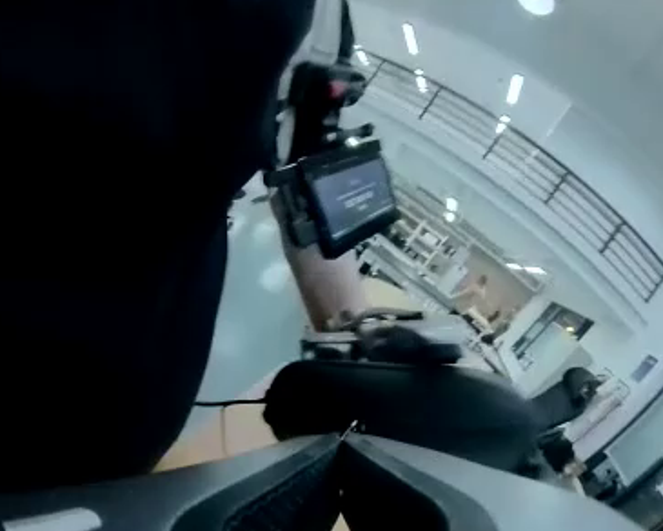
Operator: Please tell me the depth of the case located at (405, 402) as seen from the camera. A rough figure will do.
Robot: 0.11 m
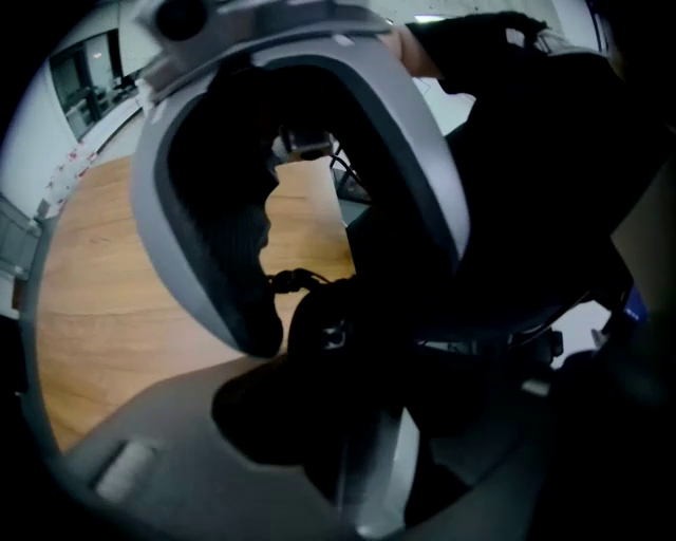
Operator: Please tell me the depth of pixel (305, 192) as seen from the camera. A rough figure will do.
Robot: 0.39 m
